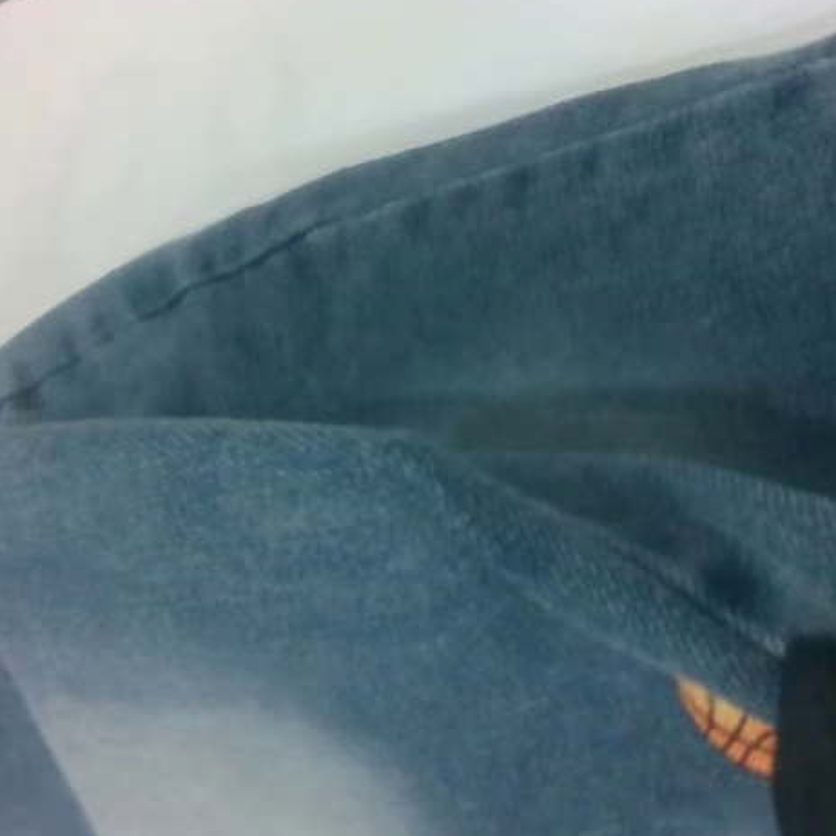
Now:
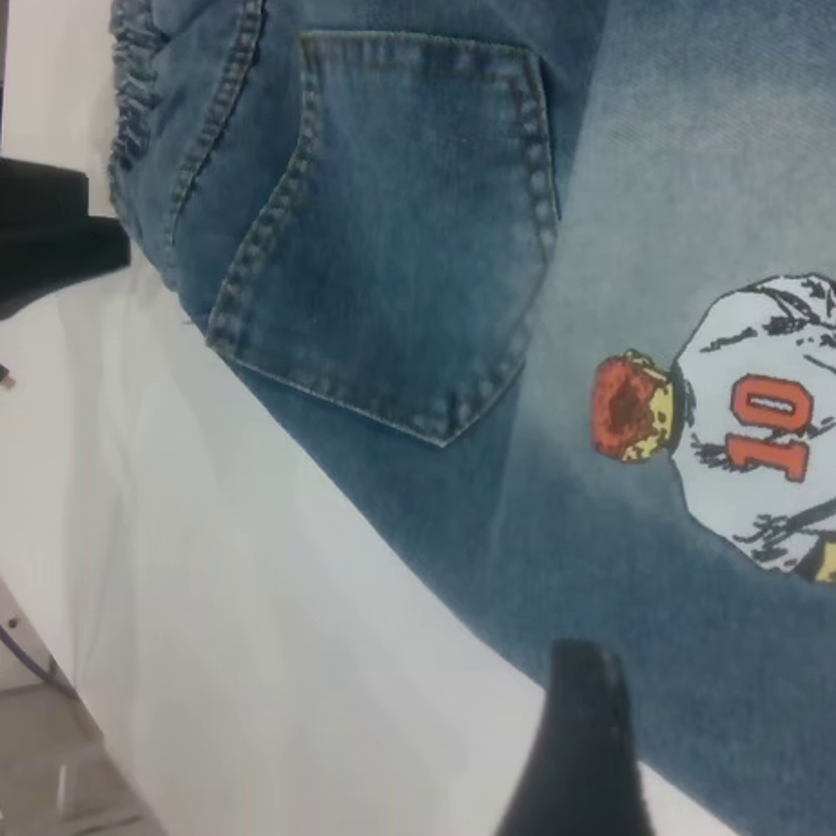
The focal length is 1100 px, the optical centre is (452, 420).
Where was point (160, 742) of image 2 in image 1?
out of view
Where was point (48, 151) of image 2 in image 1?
out of view
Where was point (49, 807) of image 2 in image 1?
out of view
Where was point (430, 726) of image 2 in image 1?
out of view
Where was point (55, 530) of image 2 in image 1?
out of view
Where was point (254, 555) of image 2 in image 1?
out of view
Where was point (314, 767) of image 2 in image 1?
out of view
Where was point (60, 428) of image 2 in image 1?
out of view
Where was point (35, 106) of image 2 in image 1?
out of view
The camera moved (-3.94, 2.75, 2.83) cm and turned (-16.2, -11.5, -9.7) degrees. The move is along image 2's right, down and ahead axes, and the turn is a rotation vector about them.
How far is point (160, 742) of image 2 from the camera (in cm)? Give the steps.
Same point in image 1: out of view, so can't triangulate
Depth ≈ 55.6 cm
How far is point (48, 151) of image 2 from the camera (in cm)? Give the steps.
Same point in image 1: out of view, so can't triangulate
Depth ≈ 65.0 cm
